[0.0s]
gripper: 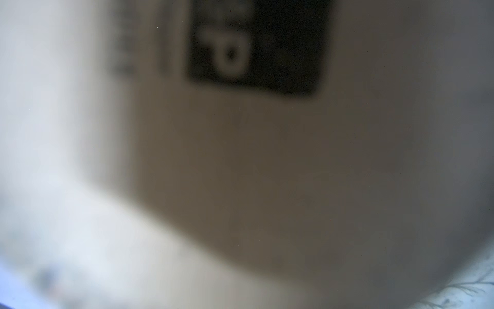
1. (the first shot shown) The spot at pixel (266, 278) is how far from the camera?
8.3 cm
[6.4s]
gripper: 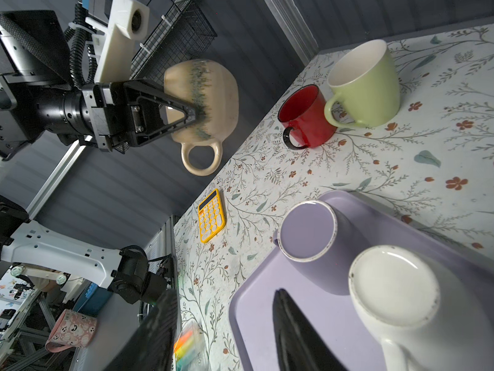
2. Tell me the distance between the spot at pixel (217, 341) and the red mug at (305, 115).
39.7 cm
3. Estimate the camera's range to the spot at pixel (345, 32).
58.6 cm
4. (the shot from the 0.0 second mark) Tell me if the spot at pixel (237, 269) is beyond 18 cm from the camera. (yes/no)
no
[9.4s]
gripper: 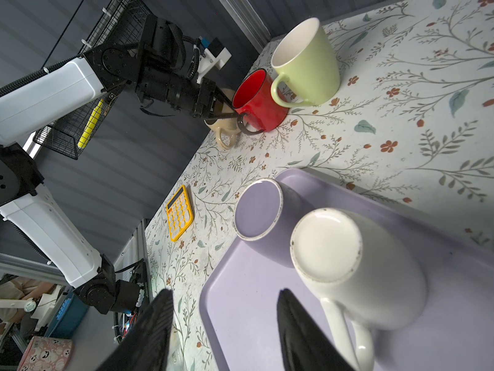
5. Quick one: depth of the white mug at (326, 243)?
15.7 cm
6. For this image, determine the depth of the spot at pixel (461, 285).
18.2 cm
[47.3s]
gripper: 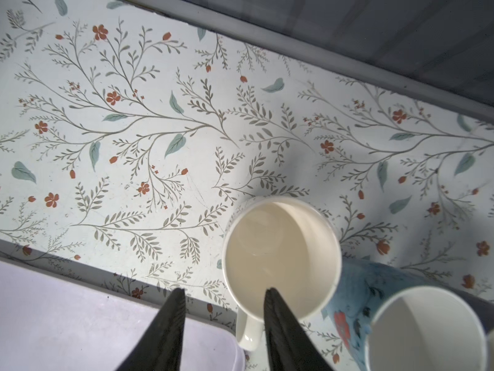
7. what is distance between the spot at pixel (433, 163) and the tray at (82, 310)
43.8 cm
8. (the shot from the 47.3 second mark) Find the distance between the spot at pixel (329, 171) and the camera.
25.6 cm
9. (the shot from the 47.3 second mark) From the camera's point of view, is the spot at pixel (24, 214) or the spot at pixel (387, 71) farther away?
the spot at pixel (387, 71)
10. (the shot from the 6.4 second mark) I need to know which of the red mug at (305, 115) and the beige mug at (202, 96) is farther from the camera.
the red mug
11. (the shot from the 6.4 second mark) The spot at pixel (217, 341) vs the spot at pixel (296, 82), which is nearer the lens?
the spot at pixel (217, 341)
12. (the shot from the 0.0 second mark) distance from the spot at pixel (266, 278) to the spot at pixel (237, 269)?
1.5 cm
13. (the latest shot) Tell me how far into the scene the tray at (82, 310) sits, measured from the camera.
21.9 cm
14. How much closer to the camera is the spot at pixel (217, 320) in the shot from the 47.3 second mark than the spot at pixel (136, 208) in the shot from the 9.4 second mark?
47.9 cm
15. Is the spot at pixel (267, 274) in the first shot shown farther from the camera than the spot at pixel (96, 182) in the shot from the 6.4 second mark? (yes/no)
no
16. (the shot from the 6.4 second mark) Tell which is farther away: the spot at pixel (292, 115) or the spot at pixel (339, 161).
the spot at pixel (292, 115)
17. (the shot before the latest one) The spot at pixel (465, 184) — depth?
20.9 cm
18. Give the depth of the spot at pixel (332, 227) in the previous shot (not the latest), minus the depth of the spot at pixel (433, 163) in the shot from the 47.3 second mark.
-11.2 cm
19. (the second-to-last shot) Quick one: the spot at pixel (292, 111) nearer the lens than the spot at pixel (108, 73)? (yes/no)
no
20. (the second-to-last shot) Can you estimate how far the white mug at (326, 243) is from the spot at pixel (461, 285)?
11.7 cm
